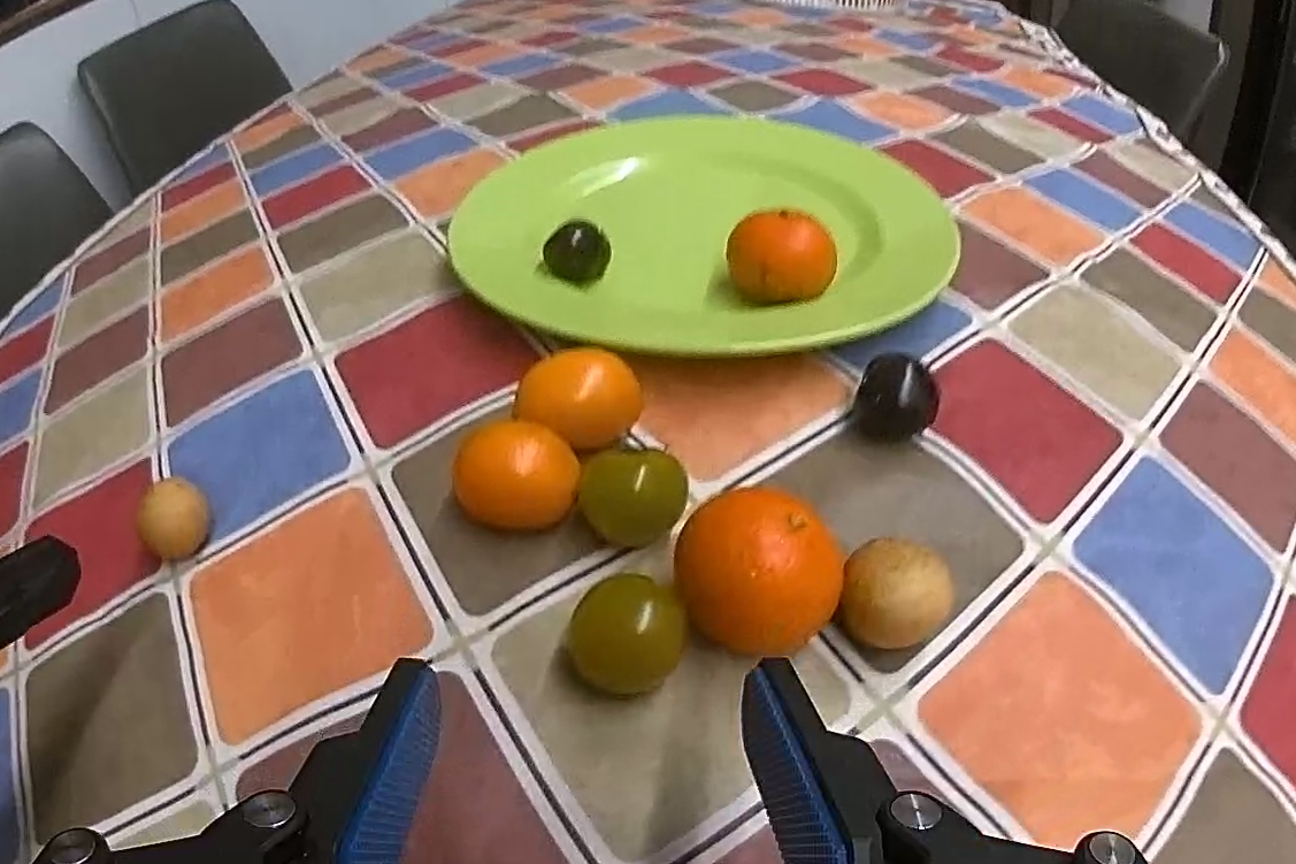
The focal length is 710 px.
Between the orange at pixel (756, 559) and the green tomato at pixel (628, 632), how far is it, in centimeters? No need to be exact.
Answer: ~3 cm.
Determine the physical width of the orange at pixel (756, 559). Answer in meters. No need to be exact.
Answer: ~0.04 m.
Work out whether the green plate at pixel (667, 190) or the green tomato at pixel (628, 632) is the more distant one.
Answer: The green plate.
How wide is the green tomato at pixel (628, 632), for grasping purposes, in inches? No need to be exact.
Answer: ~1 in.
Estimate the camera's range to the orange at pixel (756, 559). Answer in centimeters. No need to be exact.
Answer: ~15 cm.
